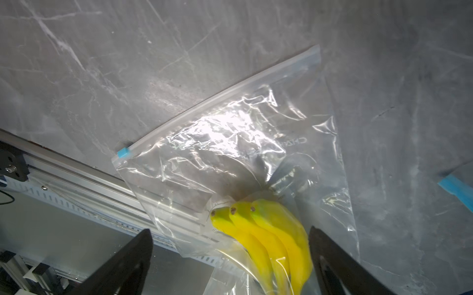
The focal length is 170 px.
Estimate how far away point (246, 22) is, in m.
0.137
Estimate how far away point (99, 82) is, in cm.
18.4
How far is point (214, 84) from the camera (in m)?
0.167
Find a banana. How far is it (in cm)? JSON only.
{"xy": [273, 217], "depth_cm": 18.2}
